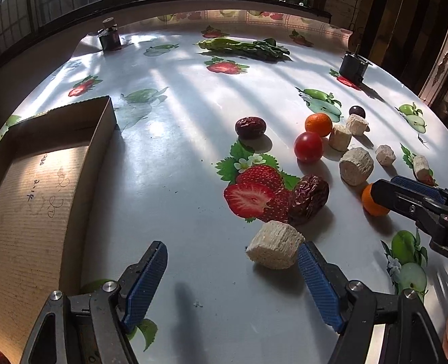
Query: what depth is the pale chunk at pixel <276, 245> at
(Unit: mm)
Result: Approximately 114 mm.
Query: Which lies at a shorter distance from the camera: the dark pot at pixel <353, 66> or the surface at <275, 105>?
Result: The surface at <275, 105> sits closer.
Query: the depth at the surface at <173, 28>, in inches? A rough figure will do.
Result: Estimated at 19 in.
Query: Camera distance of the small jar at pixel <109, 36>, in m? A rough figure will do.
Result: 0.40 m from the camera.
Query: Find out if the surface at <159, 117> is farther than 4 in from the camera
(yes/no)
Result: yes
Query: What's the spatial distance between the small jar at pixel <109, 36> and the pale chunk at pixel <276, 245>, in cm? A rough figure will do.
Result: 62 cm or so.
